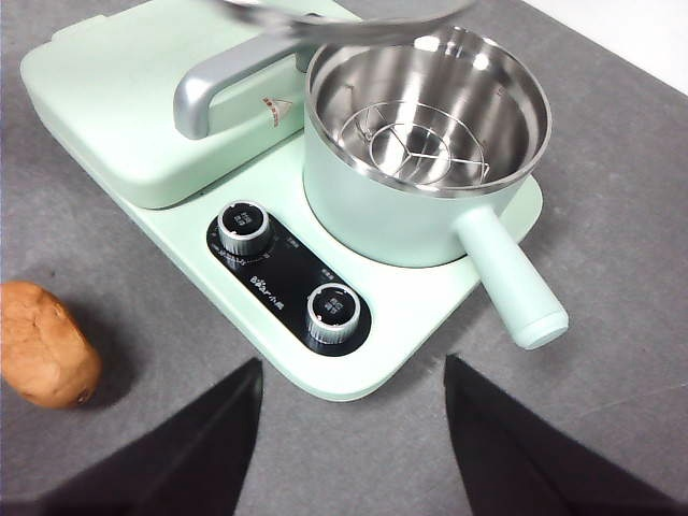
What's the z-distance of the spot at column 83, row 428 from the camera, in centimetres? 31 centimetres
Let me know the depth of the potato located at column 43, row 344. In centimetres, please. 29 centimetres
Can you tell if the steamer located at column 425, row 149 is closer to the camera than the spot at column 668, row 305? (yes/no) Yes
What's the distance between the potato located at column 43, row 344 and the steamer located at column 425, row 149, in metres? 0.29 metres
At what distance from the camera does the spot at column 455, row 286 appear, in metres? 0.34 metres
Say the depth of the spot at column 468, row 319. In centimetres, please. 39 centimetres
